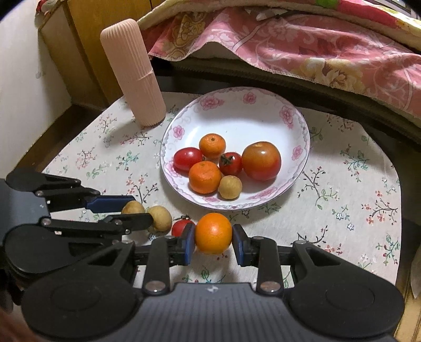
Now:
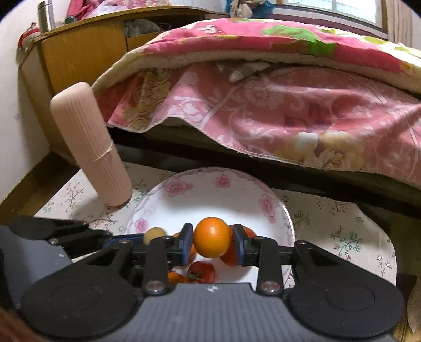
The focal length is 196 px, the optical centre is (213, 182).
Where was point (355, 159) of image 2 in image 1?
[357, 83]
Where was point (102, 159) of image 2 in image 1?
[144, 79]
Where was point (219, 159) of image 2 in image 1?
[246, 83]
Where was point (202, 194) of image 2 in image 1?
[231, 108]
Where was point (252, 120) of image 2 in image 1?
[273, 49]
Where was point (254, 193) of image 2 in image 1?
[275, 106]
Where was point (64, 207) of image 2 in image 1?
[97, 134]
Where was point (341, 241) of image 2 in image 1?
[350, 158]
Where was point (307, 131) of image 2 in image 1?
[317, 57]
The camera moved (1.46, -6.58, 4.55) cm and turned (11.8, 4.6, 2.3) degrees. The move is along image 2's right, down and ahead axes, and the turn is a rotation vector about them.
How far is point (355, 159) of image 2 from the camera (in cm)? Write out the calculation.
In image 1: (357, 83)
Lens distortion: too large to triangulate
Depth by eye ≈ 15.3 cm
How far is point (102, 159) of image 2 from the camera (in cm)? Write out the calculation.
In image 1: (144, 79)
Lens distortion: too large to triangulate
Depth by eye ≈ 22.3 cm
